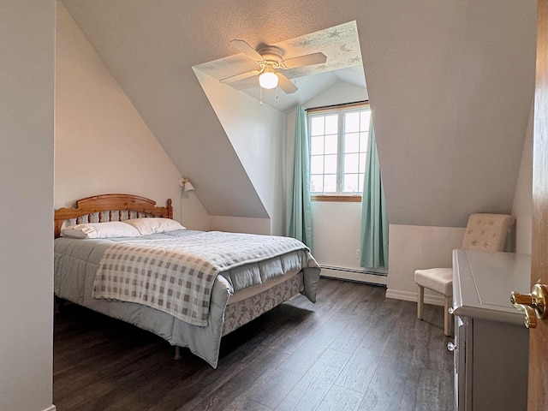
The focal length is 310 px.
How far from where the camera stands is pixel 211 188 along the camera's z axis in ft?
15.1

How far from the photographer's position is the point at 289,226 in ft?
15.5

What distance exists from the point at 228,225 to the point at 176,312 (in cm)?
299

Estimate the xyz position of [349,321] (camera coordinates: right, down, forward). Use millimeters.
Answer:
(719, 1101, 2922)

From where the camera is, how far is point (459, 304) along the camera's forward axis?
1046 mm

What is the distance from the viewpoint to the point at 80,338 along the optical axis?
2488 mm

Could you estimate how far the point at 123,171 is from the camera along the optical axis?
12.6 feet

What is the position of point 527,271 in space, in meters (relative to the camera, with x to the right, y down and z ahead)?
(1.24, 0.32, 1.51)

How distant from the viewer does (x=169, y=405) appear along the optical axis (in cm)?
170

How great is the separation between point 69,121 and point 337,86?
3.39m

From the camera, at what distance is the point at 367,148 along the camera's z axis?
13.3 feet

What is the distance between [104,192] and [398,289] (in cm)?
368

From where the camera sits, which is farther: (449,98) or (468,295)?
(449,98)

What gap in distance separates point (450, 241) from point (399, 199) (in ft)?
2.42

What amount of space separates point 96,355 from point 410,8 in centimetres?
324

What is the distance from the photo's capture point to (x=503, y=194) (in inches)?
117

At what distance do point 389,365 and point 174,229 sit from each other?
2.86 metres

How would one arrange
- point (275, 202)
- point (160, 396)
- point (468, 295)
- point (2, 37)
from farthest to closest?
point (275, 202)
point (160, 396)
point (2, 37)
point (468, 295)

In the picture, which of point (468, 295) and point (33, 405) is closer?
point (468, 295)

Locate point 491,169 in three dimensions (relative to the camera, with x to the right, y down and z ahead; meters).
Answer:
(2.00, -0.33, 2.83)

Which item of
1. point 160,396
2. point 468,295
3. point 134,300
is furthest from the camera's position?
point 134,300

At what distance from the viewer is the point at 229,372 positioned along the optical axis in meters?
2.05

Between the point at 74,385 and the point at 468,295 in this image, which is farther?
the point at 74,385
